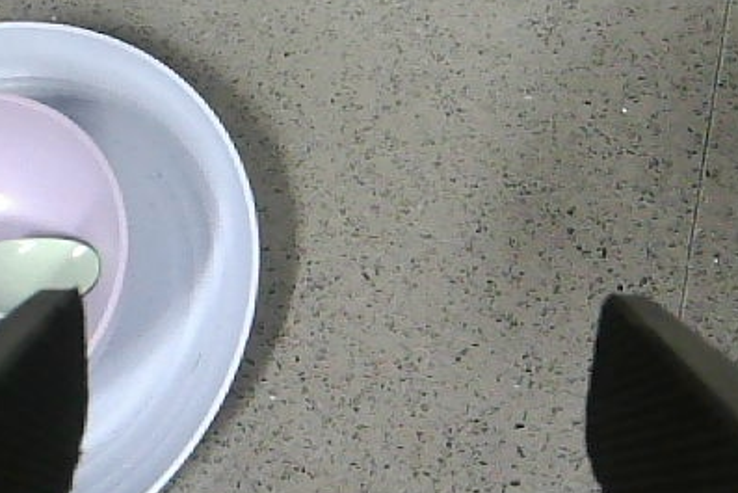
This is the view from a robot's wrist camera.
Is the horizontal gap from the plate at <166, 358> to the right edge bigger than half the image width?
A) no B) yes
B) yes

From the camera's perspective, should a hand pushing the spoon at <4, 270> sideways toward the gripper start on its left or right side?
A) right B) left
B) left

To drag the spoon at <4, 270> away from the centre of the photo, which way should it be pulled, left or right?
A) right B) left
B) left

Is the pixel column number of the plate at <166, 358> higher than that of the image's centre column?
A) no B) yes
A) no

